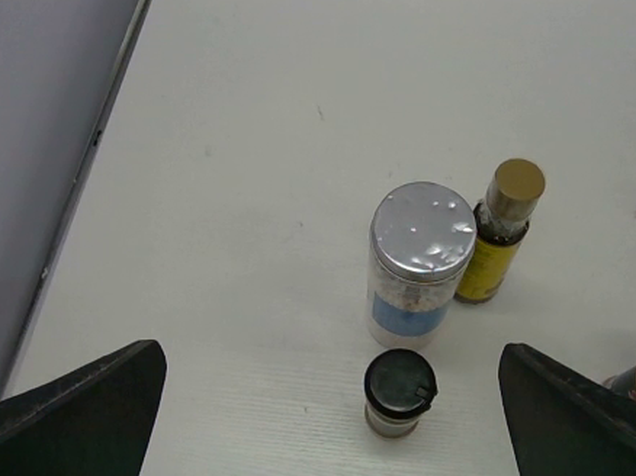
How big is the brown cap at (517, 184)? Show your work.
Actual size ≈ 3.5 cm
Opposite edges: (501, 218), (529, 161)
Apparent size = √((529 − 501)² + (218 − 161)²) = 64 px
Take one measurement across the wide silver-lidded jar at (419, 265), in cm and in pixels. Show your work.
Actual size ≈ 5.2 cm
Opposite edges: (369, 263), (464, 267)
Apparent size = √((464 − 369)² + (267 − 263)²) = 95 px
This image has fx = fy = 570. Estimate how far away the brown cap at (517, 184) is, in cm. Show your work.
Distance = focal length × actual size / apparent size = 570 × 3.5 / 64 = 31.2 cm
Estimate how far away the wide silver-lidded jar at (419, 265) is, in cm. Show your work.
Distance = focal length × actual size / apparent size = 570 × 5.2 / 95 = 31.2 cm
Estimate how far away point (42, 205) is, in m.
0.502
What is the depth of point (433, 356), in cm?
42.9
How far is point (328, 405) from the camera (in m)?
0.416
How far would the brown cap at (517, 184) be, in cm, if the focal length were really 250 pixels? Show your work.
Distance = focal length × actual size / apparent size = 250 × 3.5 / 64 = 13.7 cm
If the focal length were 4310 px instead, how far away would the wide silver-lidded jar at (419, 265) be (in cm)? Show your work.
Distance = focal length × actual size / apparent size = 4310 × 5.2 / 95 = 235.9 cm
